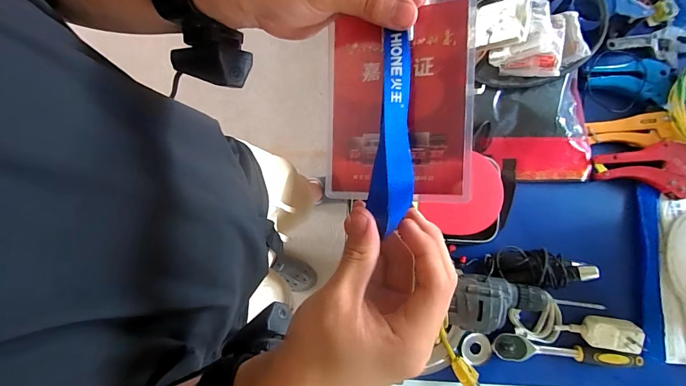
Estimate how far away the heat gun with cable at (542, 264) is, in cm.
58.9
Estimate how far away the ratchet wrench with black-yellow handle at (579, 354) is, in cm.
58.3
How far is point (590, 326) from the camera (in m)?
0.566
